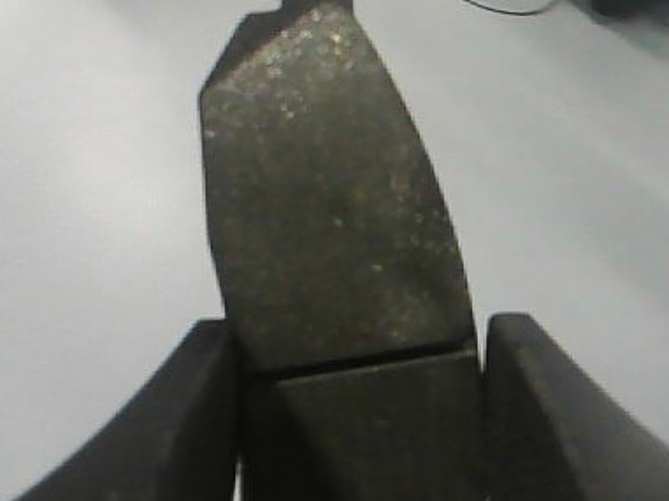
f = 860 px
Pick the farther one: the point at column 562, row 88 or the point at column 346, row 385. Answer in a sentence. Looking at the point at column 562, row 88 and the point at column 346, row 385, the one further back is the point at column 562, row 88.
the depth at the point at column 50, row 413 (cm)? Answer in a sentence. From the viewpoint of this photo, the point at column 50, row 413 is 127 cm away.
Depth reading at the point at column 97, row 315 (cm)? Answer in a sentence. The z-distance from the camera to the point at column 97, row 315 is 139 cm.
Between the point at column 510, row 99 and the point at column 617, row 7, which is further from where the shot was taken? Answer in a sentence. Of the pair the point at column 617, row 7 and the point at column 510, row 99, the one farther out is the point at column 617, row 7.
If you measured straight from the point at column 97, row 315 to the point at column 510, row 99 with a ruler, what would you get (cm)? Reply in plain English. Straight-line distance, the point at column 97, row 315 to the point at column 510, row 99: 105 cm.
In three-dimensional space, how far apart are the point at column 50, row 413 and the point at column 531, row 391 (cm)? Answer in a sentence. The Euclidean distance from the point at column 50, row 413 to the point at column 531, row 391 measures 127 cm.
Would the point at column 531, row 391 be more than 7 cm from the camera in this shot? yes
